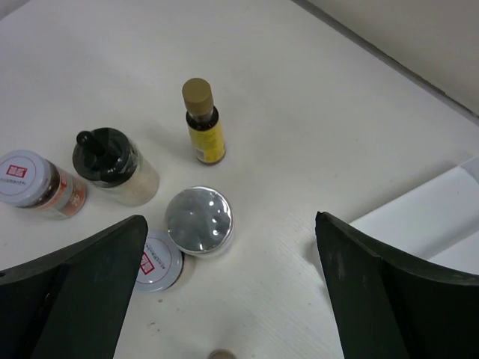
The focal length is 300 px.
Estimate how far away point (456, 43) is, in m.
0.408
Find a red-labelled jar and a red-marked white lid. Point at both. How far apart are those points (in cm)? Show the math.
Red-labelled jar: pixel (34, 185), depth ≈ 30.9 cm
Red-marked white lid: pixel (25, 172), depth ≈ 31.2 cm
Difference in the image plane ≈ 1.8 cm
Depth difference = 31.2 - 30.9 = 0.3 cm
Straight-line distance = sqrt(difference in the image plane^2 + depth difference^2) = sqrt(1.8^2 + 0.3^2) = 1.8 cm
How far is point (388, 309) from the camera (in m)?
0.076
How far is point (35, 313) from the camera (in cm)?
7.0
